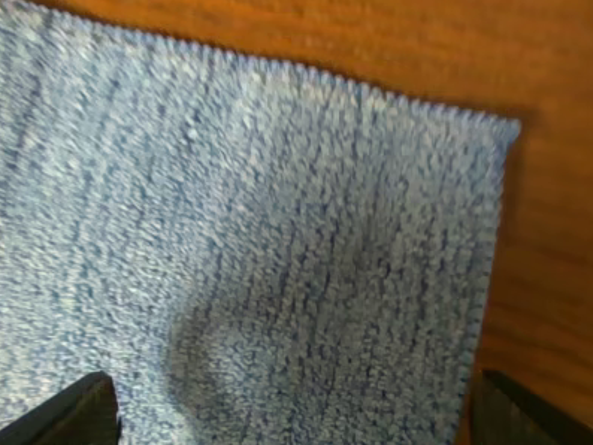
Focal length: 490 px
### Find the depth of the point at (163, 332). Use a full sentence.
The point at (163, 332) appears at a camera distance of 4.5 inches.

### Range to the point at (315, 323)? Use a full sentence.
The distance from the camera to the point at (315, 323) comes out to 4.3 inches.

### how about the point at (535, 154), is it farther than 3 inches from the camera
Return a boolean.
true

